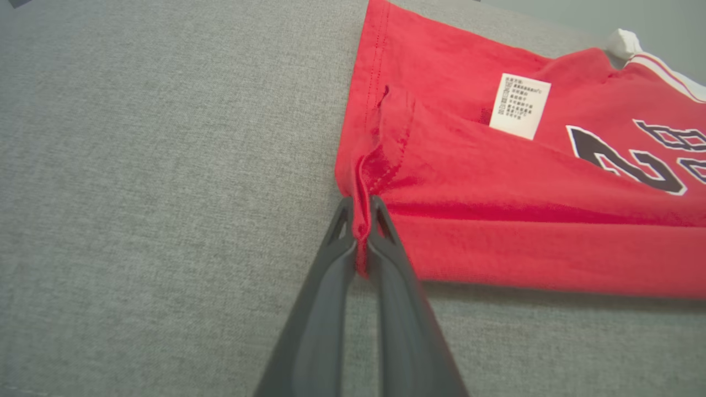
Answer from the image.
**Question:** Distance of the spot at pixel (555, 337) from the lens? Round it.
**Answer:** 12 centimeters

**Question:** Work out how far the spot at pixel (493, 212) is from the spot at pixel (555, 337). Round it.
**Answer:** 6 centimeters

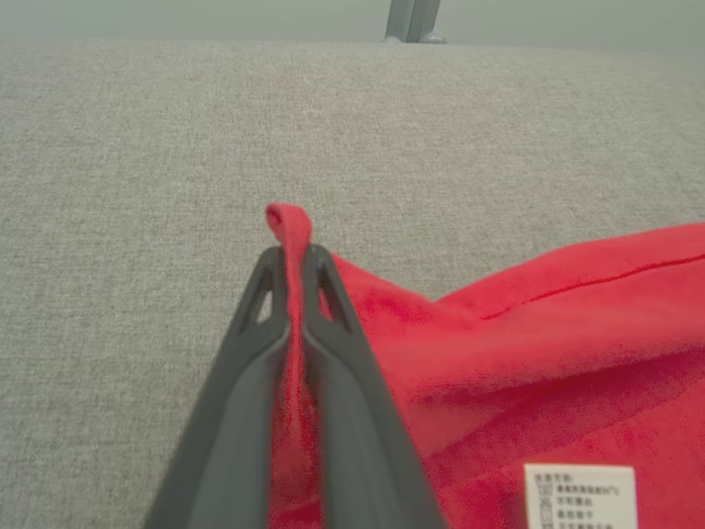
**Question:** Distance of the spot at pixel (148, 300) from the lens? Round it.
**Answer:** 16 centimeters

**Question:** Work out how far the spot at pixel (531, 492) is from the spot at pixel (444, 192). Round it.
**Answer:** 13 centimeters

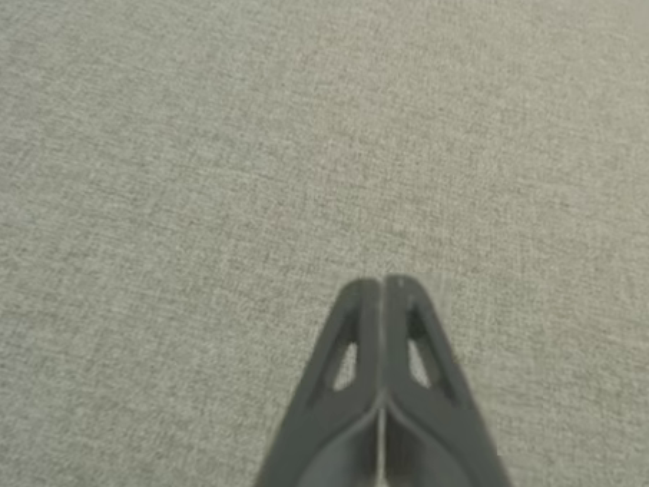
**Question:** Distance of the spot at pixel (248, 132) from the lens? Round it.
**Answer:** 22 centimeters

**Question:** Work out how far the spot at pixel (175, 449) is from the spot at pixel (248, 132). Round it.
**Answer:** 11 centimeters

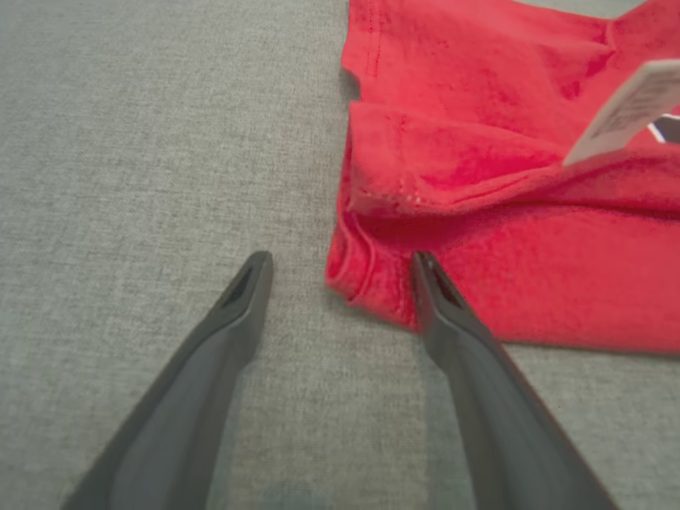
**Question:** Distance of the spot at pixel (306, 61) from the lens? Round it.
**Answer:** 16 centimeters

**Question:** Work out how far the spot at pixel (306, 61) is from the spot at pixel (227, 464). Round it.
**Answer:** 16 centimeters

